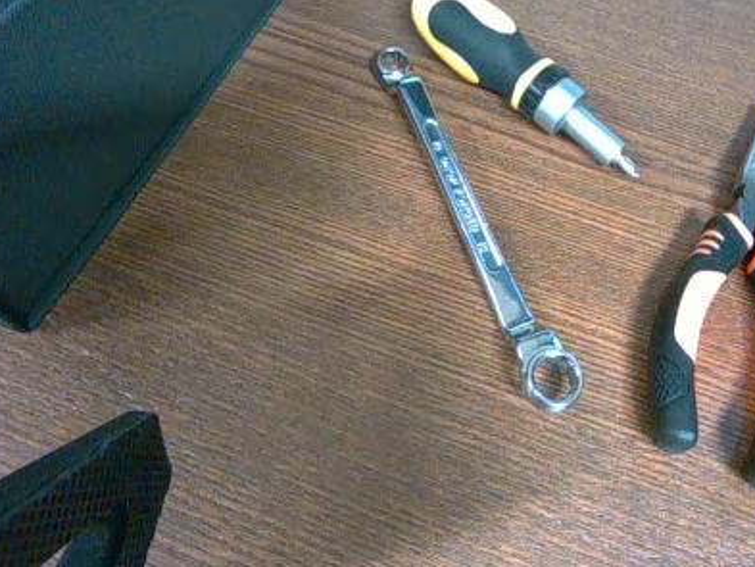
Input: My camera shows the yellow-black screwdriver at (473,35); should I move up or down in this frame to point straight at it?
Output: up
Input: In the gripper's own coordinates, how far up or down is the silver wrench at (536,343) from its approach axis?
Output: 5 centimetres down
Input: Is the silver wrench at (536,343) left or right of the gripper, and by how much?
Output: 2 centimetres to the right
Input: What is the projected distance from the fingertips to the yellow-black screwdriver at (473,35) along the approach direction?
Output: about 19 centimetres
